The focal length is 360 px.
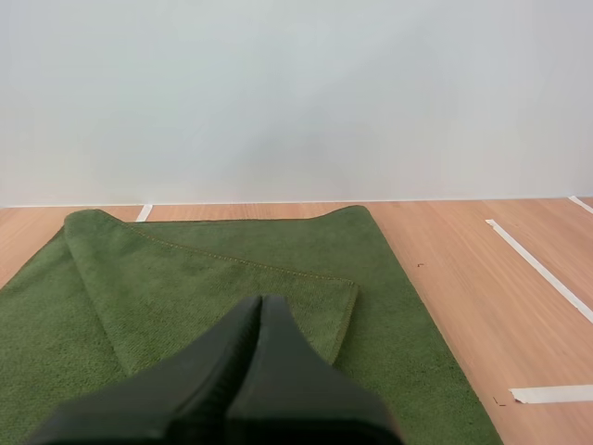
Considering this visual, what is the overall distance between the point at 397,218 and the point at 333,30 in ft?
0.775

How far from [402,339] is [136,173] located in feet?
1.229

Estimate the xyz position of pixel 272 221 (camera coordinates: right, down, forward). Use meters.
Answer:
(-0.037, 0.001, 0.445)

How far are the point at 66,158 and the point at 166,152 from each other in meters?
0.123

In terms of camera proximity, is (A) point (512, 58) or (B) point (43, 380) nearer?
(B) point (43, 380)

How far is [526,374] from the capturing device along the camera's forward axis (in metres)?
0.265

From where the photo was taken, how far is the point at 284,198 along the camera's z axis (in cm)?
49.6

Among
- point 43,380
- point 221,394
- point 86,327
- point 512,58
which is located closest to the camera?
point 221,394

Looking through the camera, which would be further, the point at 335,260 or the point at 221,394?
the point at 335,260

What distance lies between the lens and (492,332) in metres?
0.300

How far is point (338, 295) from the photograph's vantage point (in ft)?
1.087

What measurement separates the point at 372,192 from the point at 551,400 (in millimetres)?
313

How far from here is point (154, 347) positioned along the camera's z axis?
0.273 m

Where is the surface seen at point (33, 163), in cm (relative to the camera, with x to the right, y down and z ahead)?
(-33.3, -7.0, 44.2)

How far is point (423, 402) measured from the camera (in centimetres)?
24.1

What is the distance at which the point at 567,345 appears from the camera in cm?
28.9

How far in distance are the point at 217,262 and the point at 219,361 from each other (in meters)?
0.304

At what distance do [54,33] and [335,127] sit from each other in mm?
321

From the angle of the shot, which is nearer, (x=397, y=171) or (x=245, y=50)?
(x=245, y=50)

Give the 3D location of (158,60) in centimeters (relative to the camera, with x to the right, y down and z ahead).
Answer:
(-15.9, -17.7, 39.5)

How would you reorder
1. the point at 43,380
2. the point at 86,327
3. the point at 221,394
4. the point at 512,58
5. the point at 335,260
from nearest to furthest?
the point at 221,394
the point at 43,380
the point at 86,327
the point at 335,260
the point at 512,58

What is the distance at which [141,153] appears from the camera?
44.7 cm

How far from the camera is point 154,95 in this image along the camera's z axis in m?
0.414
